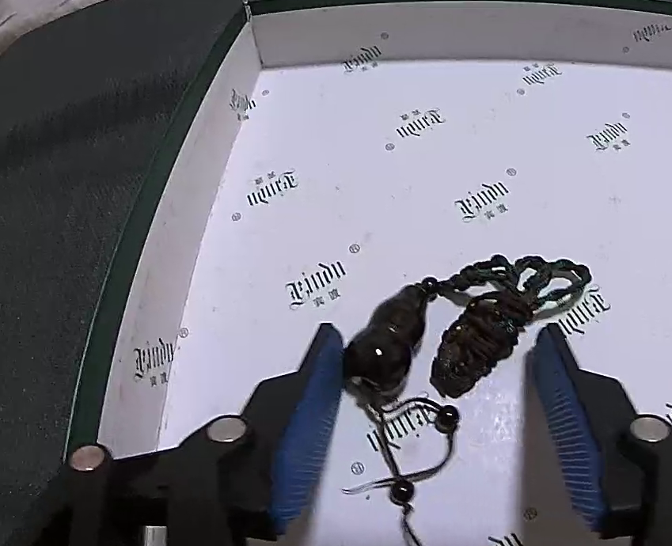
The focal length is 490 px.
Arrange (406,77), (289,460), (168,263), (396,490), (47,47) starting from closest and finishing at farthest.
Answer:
(289,460) → (396,490) → (168,263) → (406,77) → (47,47)

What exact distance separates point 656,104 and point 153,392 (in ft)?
0.69

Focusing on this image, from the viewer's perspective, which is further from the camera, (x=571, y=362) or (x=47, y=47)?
(x=47, y=47)

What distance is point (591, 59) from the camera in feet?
0.57

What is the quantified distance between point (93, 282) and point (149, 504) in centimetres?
11.4

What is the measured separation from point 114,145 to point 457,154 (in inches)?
6.14

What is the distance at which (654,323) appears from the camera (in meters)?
0.12

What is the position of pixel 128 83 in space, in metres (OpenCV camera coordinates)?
(-0.119, -0.098, 0.239)

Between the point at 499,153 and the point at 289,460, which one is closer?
the point at 289,460

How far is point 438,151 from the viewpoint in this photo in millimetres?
163

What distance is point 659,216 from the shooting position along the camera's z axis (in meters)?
0.13

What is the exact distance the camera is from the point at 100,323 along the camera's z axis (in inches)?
4.65

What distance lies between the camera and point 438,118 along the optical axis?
0.17 m

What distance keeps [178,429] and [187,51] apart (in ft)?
0.67

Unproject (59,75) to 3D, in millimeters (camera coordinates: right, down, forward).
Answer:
(-193, -121, 271)

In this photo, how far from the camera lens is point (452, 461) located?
113 millimetres

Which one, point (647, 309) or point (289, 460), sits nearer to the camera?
point (289, 460)

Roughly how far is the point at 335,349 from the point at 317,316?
2.2 cm

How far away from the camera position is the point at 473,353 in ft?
0.40

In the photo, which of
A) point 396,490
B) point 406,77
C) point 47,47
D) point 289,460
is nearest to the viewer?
point 289,460

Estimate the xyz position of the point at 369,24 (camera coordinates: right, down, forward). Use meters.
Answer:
(0.010, -0.101, 0.182)

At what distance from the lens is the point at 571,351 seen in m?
0.10

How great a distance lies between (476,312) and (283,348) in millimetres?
54
